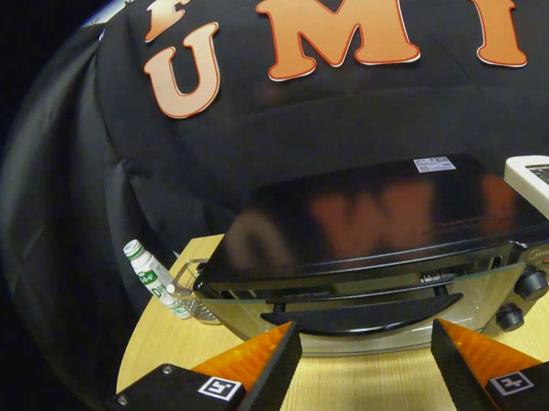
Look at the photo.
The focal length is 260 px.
Depth comparison between the toaster oven at (377,259) and the point at (409,116): which is farther?
The point at (409,116)

What's the distance from my viewpoint to the point at (224,282), in millimetres?
195 mm

depth of the point at (464,160)
Give it in millimetres.
251 mm

In the actual world, the point at (205,122) is how far from the toaster oven at (377,259), in millimetres?
641 mm

The point at (215,56) vs the point at (227,289): is the first one nearer the camera? Return a boolean.
False

Estimate how far from the lens the point at (319,145) is. Give it in millimetres.
589 mm

How far does the point at (205,122) lie from the point of view of this shot, in millimetres?
655 mm

